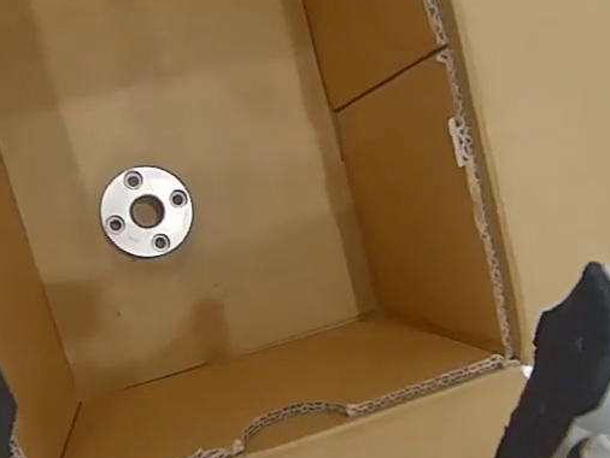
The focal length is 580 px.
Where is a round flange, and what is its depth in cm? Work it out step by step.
Position in the image: (144, 210)
Opposite edges: (100, 211), (192, 211)
Size in the image = 192 - 100 = 92 px
Actual size ~ 5.5 cm
Depth = focal length * actual size / size in the image = 580 * 5.5 / 92 = 34.7 cm
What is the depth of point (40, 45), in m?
0.354
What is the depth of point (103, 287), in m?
0.377
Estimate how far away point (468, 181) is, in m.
0.268
